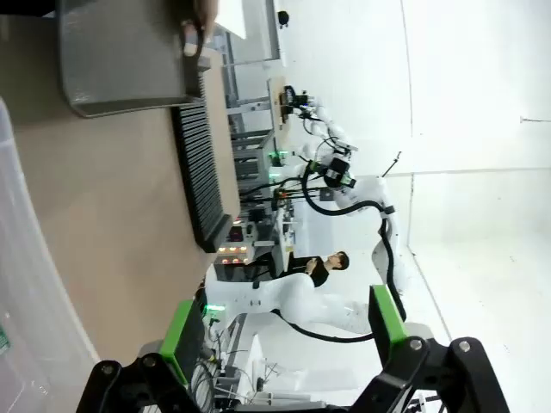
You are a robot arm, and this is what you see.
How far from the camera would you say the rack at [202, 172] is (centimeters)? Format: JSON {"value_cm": 77.3}
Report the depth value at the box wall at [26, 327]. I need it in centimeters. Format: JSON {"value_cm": 23.4}
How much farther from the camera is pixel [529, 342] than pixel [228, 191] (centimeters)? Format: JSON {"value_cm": 151.1}
